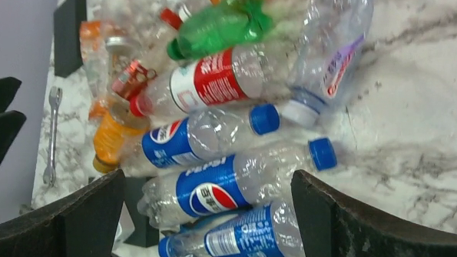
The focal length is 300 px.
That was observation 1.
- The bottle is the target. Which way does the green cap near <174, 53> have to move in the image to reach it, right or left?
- right
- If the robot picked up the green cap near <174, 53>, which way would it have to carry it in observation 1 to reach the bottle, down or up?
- down
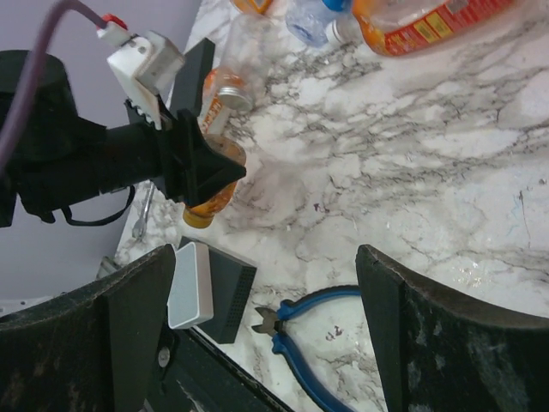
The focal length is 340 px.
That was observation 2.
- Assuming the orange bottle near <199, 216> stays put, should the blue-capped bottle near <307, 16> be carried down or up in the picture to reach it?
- down
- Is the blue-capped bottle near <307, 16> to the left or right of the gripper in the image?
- right
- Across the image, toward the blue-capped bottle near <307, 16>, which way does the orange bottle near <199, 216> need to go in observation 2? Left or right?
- right
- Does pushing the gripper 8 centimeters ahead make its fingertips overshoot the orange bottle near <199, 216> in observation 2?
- no
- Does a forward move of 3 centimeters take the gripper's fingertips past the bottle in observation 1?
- no
